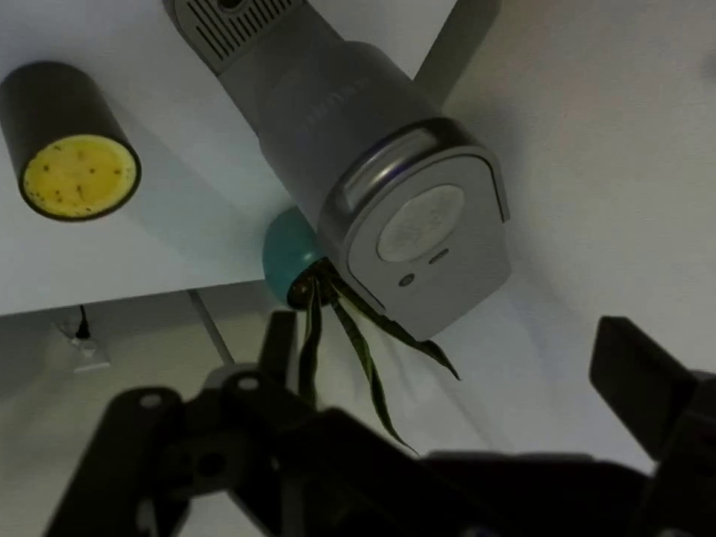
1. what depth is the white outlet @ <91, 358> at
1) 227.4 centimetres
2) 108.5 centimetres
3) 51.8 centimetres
2
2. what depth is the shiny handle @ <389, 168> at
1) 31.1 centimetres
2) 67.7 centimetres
1
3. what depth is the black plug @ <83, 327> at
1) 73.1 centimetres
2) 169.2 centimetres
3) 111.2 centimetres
3
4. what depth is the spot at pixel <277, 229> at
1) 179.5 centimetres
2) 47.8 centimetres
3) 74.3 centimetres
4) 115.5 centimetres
3
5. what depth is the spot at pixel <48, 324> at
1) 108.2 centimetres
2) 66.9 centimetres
1
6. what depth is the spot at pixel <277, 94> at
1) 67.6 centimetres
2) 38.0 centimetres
2
